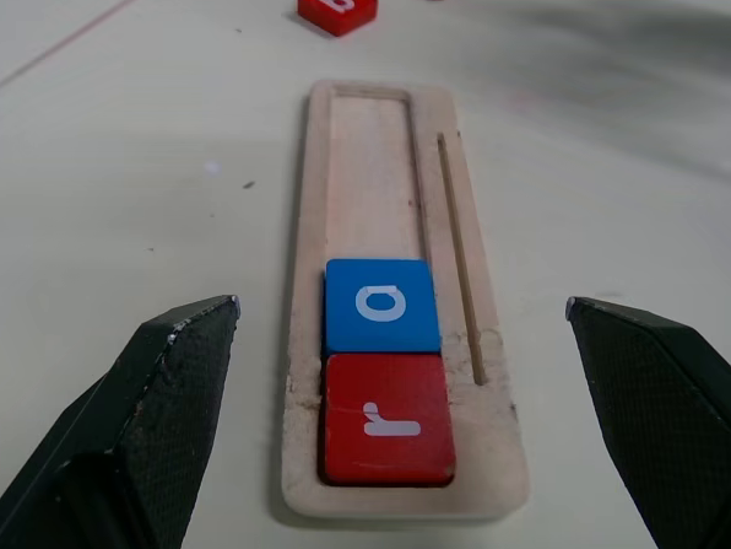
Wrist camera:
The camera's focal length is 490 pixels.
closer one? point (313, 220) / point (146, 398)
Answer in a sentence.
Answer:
When point (313, 220) and point (146, 398) are compared by distance to the camera, the closer is point (146, 398).
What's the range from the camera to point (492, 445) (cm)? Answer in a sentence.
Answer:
In this image, the depth of point (492, 445) is roughly 12.7 cm.
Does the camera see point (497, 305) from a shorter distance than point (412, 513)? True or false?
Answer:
false
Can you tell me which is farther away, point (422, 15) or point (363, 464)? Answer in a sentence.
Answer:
Of point (422, 15) and point (363, 464), the camera is farther from point (422, 15).
